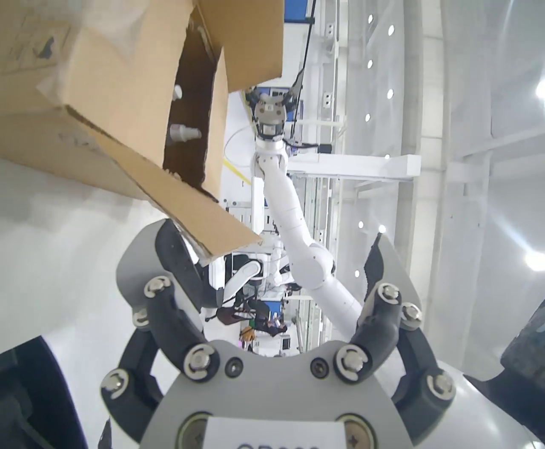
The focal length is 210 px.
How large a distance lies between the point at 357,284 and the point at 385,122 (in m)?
6.869

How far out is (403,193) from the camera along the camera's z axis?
315.35 inches

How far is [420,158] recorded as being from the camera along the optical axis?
22.239ft

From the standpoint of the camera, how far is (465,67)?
592.4 centimetres

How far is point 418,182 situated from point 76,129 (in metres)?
8.847

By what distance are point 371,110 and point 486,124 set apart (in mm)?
3913

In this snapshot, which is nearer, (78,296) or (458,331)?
(78,296)

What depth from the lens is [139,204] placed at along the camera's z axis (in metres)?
0.413

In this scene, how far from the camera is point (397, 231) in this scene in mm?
8268

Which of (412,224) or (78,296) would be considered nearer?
(78,296)

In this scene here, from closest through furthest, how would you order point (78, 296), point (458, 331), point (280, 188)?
1. point (78, 296)
2. point (280, 188)
3. point (458, 331)

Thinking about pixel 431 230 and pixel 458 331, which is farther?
pixel 431 230

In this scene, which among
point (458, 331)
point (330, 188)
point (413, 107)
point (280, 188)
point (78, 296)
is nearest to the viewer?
point (78, 296)

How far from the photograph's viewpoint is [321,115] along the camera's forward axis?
25.975 feet

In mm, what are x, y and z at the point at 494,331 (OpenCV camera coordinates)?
(5726, 2854, 4821)

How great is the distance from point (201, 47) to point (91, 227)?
33.2cm

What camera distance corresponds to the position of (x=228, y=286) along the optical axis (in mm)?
2073

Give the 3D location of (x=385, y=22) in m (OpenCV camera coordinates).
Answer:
(3.836, -7.300, 6.713)

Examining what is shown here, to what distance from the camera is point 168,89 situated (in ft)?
0.698

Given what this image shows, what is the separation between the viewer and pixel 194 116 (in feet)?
1.285

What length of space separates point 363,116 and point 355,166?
230.6cm

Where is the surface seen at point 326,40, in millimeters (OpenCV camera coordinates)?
(1740, -6688, 7015)

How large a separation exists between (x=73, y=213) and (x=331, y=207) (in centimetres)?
956.0
